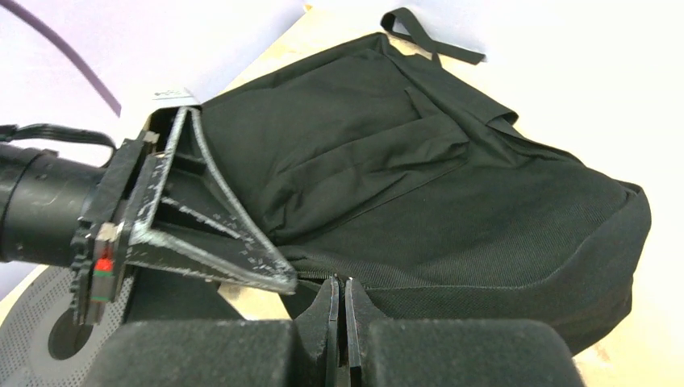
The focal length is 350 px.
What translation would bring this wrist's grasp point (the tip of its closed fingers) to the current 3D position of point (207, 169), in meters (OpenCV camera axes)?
(-0.078, -0.052, 0.052)

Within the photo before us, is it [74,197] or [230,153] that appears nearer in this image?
[74,197]

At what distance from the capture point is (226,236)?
0.182m

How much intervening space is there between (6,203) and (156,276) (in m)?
0.097

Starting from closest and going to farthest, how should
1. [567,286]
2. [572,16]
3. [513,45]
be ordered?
[567,286], [572,16], [513,45]

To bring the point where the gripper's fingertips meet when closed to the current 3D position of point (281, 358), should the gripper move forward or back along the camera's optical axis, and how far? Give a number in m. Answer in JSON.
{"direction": "back", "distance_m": 0.113}

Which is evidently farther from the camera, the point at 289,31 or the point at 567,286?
the point at 289,31

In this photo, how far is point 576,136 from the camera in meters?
0.396

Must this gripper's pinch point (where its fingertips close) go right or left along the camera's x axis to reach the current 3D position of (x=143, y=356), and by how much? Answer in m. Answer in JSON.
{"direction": "left", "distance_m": 0.016}

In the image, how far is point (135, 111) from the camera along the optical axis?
23.8 cm

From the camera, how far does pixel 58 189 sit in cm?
16.9

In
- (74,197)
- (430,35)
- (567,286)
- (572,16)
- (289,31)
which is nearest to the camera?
(74,197)

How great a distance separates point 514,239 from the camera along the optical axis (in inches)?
10.48

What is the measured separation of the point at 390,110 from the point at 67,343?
16.30 inches

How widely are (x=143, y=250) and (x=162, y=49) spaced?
1.593ft

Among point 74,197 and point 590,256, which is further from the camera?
point 590,256

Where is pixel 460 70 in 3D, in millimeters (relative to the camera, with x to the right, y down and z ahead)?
(157, -177, 484)

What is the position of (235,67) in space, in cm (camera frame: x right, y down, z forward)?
(-20.3, -23.4, 62.5)

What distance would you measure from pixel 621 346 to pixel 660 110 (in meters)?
0.263

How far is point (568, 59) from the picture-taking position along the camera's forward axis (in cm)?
41.2

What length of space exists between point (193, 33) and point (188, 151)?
1.446 ft

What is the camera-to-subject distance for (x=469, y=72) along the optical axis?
0.480 meters

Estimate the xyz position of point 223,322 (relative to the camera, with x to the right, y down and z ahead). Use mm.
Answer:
(-12, 12, 34)

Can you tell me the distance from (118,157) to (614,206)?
337 millimetres

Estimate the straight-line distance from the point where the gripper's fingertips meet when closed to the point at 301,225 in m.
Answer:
0.167

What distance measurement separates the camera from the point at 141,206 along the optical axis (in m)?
0.153

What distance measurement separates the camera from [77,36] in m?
0.441
